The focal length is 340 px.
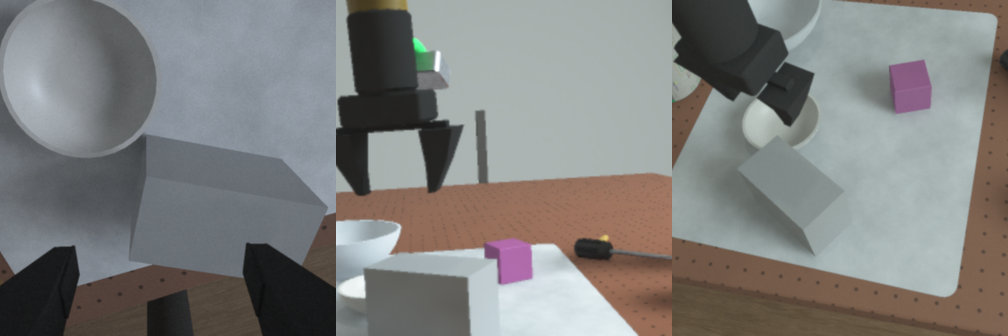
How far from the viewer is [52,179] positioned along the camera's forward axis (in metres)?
0.234

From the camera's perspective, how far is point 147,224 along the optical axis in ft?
0.577

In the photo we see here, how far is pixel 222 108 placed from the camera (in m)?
0.221

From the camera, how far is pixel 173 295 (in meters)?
0.701

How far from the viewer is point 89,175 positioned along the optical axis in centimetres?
23.4

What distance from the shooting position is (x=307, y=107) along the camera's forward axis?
0.224m

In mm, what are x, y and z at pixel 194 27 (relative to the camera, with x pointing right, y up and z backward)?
(15, 81, -201)

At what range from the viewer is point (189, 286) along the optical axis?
279 mm

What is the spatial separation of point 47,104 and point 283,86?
0.146 m

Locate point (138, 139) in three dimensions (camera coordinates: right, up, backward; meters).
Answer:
(-0.020, 0.019, -0.226)

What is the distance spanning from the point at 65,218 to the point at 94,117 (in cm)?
8.1

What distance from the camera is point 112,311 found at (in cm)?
28.5

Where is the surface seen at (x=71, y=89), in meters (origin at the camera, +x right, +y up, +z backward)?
(-0.059, 0.048, -0.206)

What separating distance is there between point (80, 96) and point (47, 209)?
87 millimetres

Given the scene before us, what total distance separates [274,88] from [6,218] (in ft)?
0.669

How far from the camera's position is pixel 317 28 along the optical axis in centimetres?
20.6
